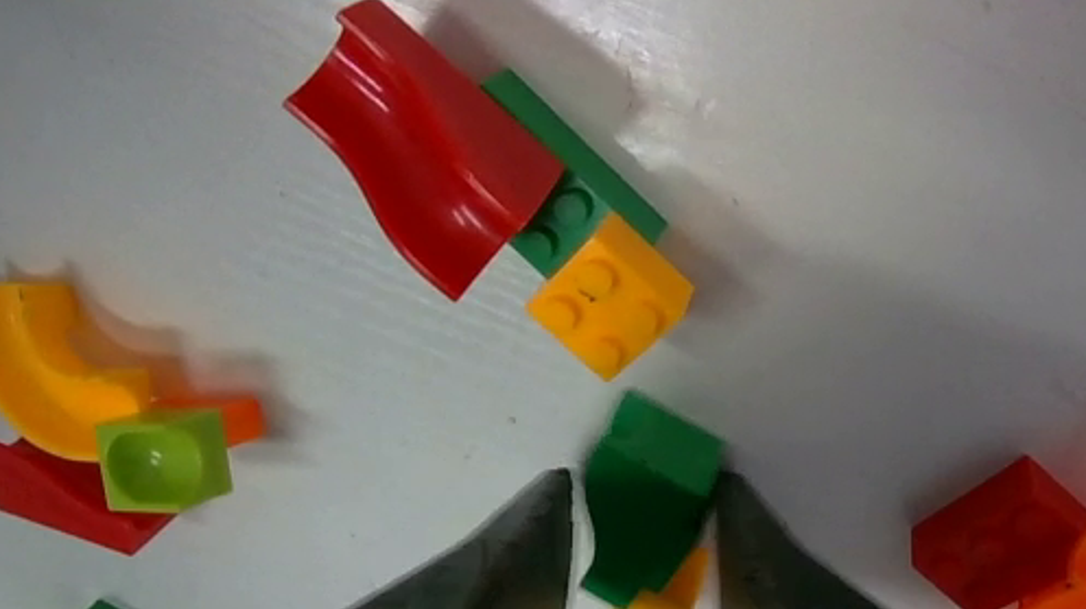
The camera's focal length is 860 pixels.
the yellow brick located at [619, 293] width estimate (mm)	15
the red curved brick located at [453, 177] width estimate (mm)	19
length of the red curved brick located at [453, 177] (mm)	33
the yellow brick located at [619, 293] depth from viewpoint (mm)	113
